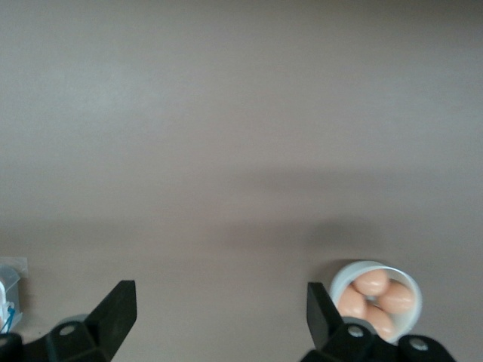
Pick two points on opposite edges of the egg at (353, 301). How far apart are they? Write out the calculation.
Actual span ≈ 3.8 cm
Opposite edges: (339, 299), (366, 303)
Span in pixels = √((366 - 339)² + (303 - 299)²) = 27 px
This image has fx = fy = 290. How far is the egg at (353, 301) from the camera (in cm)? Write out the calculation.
Distance = focal length · actual span / span in pixels = 290 · 3.8 / 27 = 40.8 cm
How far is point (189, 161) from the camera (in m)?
0.396
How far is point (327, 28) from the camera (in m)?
0.376
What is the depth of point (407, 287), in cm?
40.2
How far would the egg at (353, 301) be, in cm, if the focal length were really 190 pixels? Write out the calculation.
Distance = focal length · actual span / span in pixels = 190 · 3.8 / 27 = 26.7 cm
